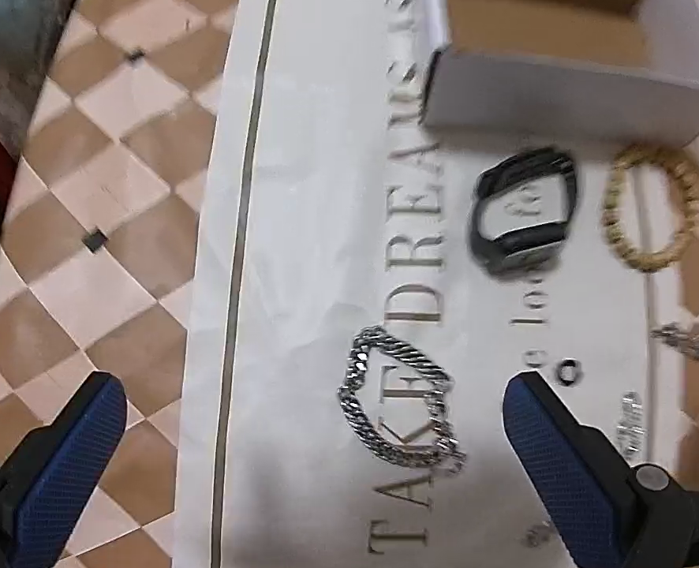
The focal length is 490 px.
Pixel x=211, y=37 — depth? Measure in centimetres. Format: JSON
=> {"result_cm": 26.2}
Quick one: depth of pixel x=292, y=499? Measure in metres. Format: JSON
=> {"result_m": 0.214}
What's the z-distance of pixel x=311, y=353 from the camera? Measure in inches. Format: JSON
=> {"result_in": 9.0}
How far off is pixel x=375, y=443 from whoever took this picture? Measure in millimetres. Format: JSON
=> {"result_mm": 220}
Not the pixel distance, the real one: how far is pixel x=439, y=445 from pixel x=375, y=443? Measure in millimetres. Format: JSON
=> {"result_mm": 30}
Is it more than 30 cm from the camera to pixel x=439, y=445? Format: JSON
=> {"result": false}
